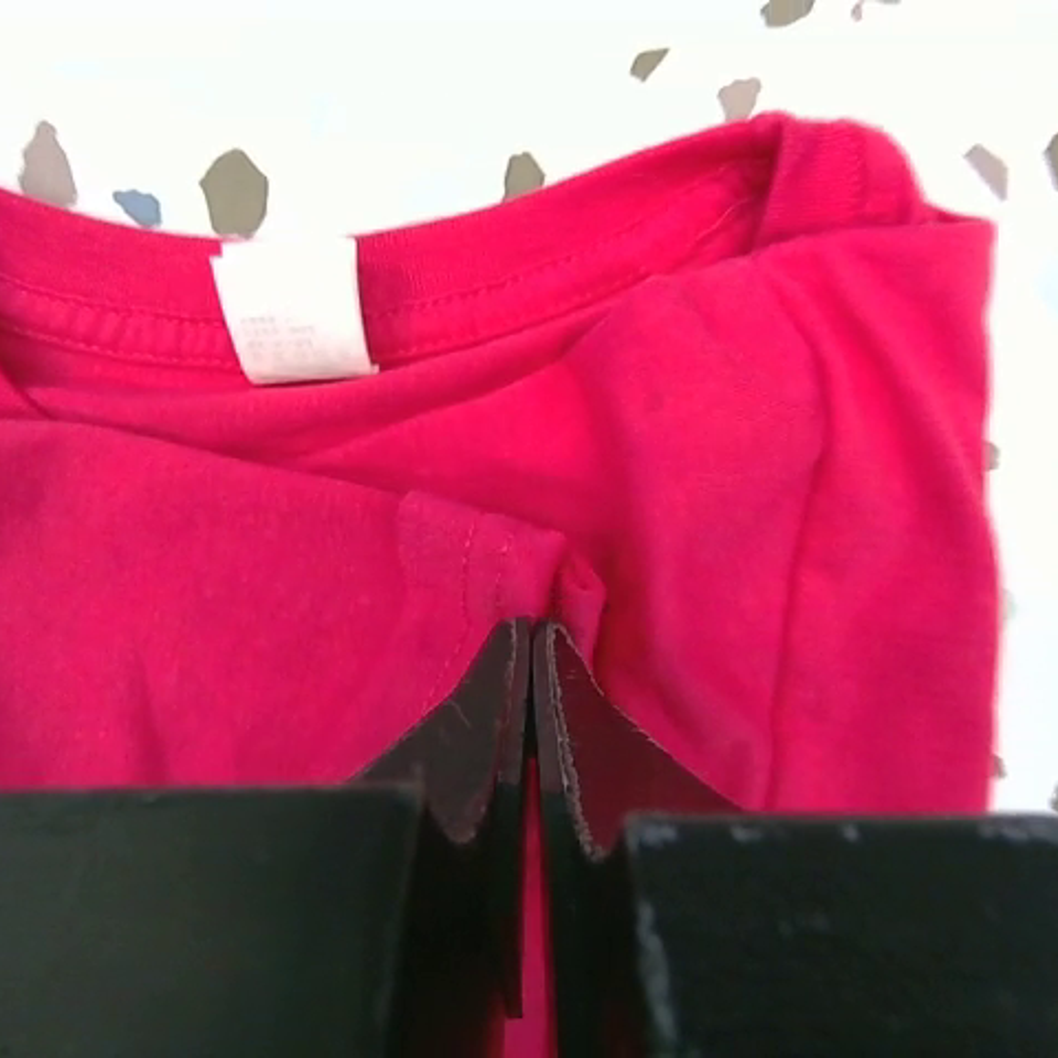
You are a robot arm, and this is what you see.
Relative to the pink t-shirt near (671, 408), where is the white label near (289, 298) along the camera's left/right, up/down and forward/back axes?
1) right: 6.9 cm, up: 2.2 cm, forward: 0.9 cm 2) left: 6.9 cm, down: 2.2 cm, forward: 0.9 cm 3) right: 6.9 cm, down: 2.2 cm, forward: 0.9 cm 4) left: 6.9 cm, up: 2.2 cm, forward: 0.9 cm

4

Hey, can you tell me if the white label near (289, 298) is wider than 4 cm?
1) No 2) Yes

1

